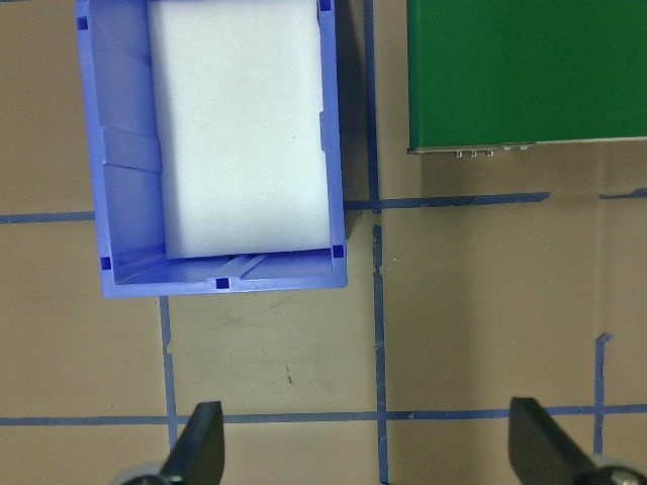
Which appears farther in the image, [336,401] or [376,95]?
[336,401]

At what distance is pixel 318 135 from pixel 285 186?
0.199ft

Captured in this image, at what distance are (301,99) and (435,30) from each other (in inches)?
5.48

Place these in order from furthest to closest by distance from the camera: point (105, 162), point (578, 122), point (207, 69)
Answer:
point (207, 69) → point (578, 122) → point (105, 162)

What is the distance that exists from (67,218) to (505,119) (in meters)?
0.472

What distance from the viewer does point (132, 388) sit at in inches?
21.34

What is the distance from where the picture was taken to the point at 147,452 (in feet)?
1.802

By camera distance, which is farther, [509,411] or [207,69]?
[509,411]

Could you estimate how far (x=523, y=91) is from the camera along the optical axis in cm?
41.9

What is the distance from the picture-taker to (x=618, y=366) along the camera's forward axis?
510 mm

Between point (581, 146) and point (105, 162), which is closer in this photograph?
point (105, 162)

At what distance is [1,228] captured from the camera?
53.0cm

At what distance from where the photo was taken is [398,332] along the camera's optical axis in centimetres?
51.9

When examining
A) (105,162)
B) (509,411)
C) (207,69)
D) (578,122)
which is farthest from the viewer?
(509,411)

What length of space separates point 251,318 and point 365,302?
12.9cm

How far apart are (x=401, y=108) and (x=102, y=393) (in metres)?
0.468

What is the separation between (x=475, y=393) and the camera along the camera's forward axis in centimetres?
52.1

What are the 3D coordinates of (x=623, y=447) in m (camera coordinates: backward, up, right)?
(-0.519, -0.228, 0.330)

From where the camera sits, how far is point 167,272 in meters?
0.431

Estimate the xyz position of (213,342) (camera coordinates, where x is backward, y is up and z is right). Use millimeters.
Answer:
(-531, -113, -129)

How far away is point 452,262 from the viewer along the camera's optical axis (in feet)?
1.665

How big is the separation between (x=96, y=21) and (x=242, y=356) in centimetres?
35.5

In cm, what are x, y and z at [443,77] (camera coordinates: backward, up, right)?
(-42.2, 15.0, 10.4)
